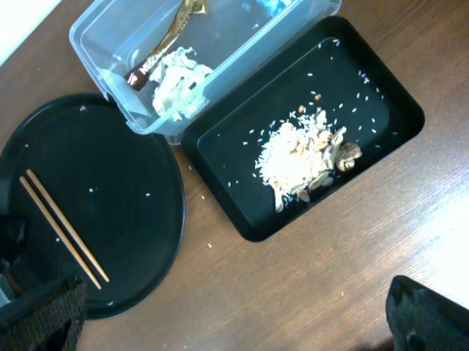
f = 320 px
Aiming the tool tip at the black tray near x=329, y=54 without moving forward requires 127 millimeters right and 43 millimeters up.
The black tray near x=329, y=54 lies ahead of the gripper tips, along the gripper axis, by 391 millimeters.
